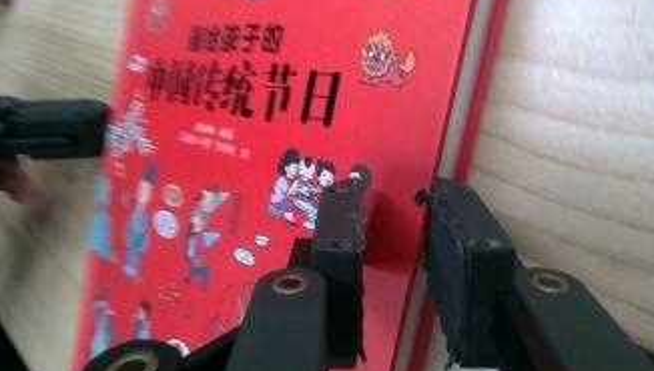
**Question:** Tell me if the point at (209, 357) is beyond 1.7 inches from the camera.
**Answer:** yes

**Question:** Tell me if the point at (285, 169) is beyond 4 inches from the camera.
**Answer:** yes

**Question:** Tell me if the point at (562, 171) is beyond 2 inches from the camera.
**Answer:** yes

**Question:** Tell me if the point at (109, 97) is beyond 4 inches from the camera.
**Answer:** yes

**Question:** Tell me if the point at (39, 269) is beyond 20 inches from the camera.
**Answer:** no

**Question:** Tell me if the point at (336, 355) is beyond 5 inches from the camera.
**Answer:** no

